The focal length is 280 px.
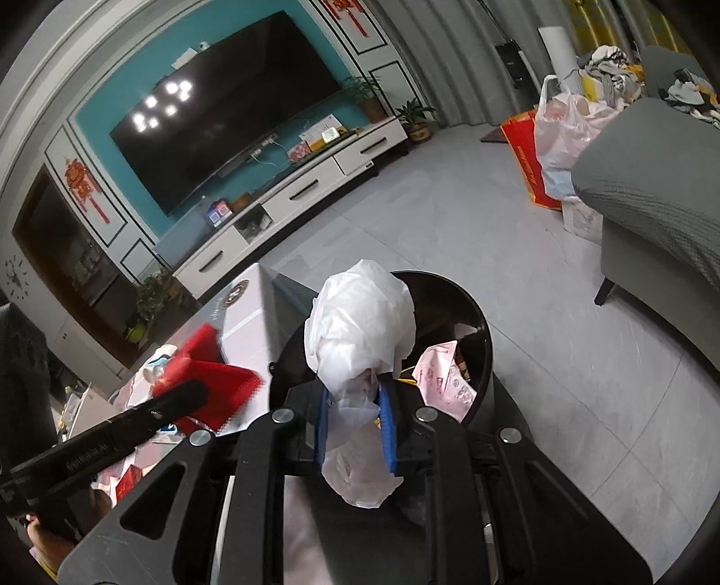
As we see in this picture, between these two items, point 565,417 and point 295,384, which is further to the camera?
point 565,417

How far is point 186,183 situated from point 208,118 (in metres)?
0.516

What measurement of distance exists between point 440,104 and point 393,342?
8.535 feet

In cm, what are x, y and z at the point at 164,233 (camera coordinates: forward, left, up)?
(179.4, 153.5, 47.1)

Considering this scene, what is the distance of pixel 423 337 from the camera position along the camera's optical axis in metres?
0.350

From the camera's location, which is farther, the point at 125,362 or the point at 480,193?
the point at 125,362

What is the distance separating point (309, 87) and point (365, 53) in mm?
613

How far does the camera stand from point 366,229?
140.0 centimetres

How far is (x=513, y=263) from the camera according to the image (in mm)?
759

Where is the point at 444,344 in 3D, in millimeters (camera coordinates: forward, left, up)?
(318, -105, -63)

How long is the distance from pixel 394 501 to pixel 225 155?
215.8cm

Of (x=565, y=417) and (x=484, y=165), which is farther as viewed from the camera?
(x=484, y=165)

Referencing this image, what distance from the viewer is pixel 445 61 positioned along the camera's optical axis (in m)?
1.520

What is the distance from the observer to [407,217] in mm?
1280

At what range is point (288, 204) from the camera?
1.806 metres

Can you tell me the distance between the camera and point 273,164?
1883mm

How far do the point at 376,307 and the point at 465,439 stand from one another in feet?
0.195

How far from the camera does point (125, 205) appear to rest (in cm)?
155.0

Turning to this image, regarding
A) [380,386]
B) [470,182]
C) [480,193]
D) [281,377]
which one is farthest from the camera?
[470,182]

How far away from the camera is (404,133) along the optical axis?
6.084 ft

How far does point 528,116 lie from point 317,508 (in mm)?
1190

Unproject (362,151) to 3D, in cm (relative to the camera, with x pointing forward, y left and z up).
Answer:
(180.8, -3.8, 100.8)

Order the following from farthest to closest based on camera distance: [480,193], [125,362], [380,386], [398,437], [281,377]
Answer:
[125,362]
[480,193]
[281,377]
[380,386]
[398,437]
